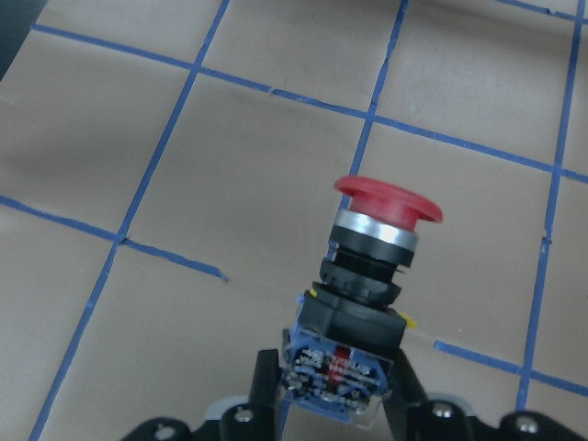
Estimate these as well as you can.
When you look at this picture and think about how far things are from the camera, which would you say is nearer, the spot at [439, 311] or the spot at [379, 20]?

the spot at [439, 311]

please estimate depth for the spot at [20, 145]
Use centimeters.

53.7 centimetres

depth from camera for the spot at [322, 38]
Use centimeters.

58.2 centimetres

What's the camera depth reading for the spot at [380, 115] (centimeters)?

54.9 centimetres

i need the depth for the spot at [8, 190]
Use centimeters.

51.9 centimetres

